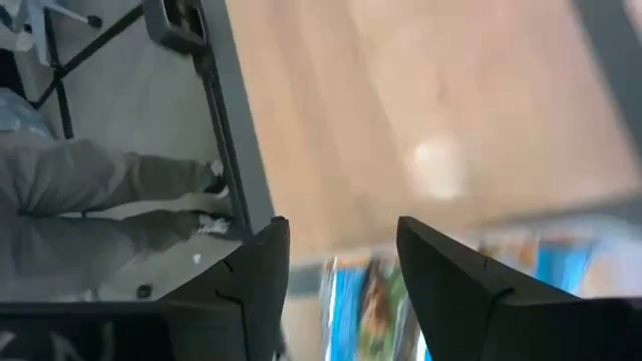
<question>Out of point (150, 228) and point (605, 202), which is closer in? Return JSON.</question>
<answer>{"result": "point (605, 202)"}</answer>
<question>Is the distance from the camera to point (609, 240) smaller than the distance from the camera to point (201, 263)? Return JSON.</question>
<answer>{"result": true}</answer>
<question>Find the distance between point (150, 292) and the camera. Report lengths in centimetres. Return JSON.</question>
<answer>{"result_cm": 142.7}</answer>
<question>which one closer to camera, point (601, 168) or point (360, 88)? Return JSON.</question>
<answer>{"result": "point (601, 168)"}</answer>
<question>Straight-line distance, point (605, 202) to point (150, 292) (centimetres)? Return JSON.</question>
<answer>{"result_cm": 160.5}</answer>
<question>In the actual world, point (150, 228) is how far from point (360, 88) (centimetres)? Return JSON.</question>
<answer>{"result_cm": 92.6}</answer>
